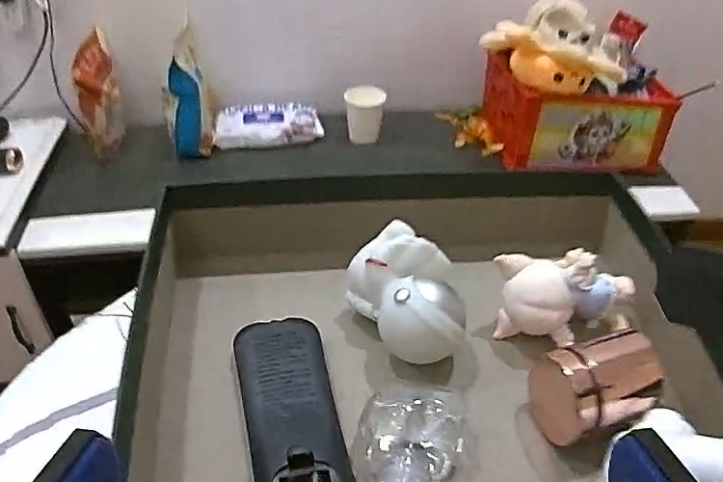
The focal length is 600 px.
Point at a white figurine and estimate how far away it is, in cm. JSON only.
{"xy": [397, 249], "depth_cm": 29.9}
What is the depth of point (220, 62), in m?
1.063
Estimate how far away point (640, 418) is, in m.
0.253
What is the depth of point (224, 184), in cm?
33.1
